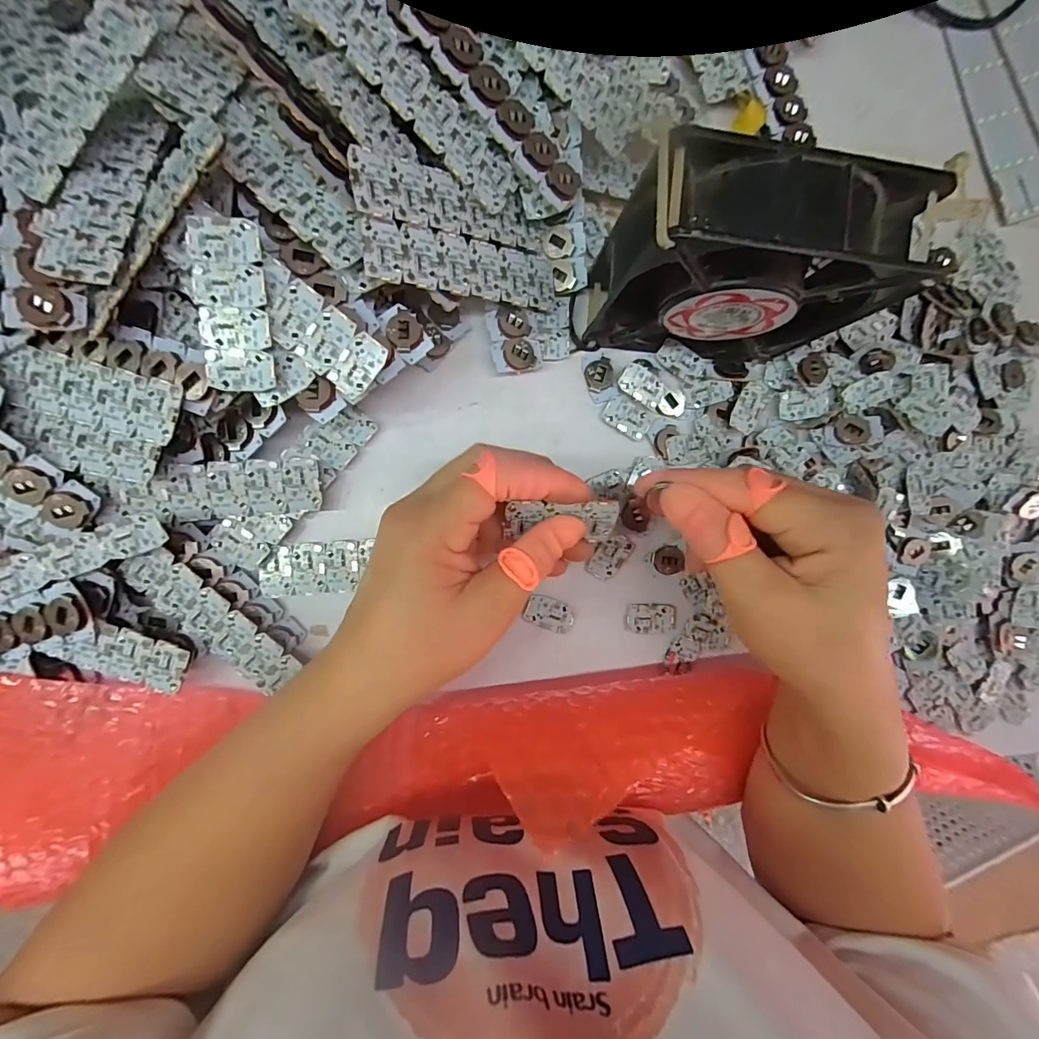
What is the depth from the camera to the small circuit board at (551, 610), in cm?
27.6
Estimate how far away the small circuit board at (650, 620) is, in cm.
28.2
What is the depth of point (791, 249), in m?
0.200
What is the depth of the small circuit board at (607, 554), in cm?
28.0
